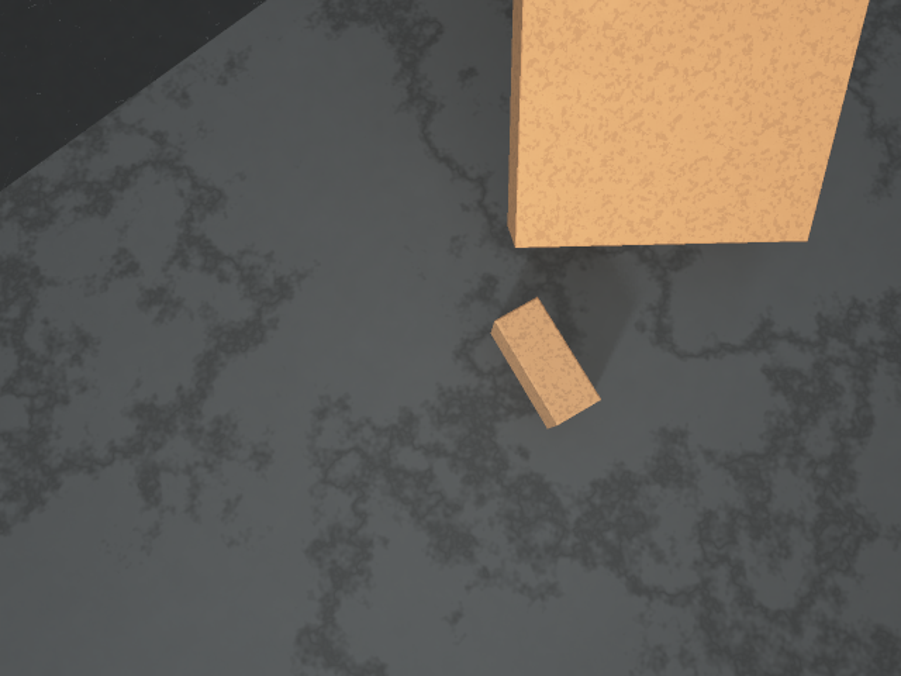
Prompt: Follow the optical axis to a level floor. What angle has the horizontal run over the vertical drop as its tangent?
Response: 12°.

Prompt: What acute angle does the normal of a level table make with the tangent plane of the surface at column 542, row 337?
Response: 90°.

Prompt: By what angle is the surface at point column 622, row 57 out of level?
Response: 38°.

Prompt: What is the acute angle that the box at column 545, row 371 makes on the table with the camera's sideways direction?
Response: 60°.

